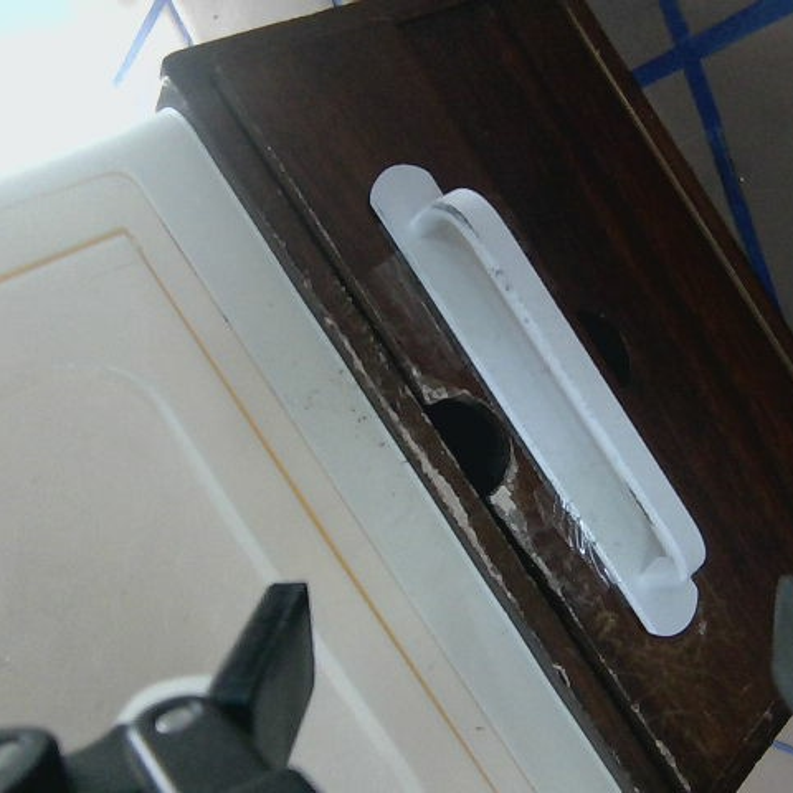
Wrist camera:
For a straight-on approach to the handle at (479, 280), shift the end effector 0.7 inches to the left and 2.1 inches up.
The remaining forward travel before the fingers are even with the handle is 5.1 inches.
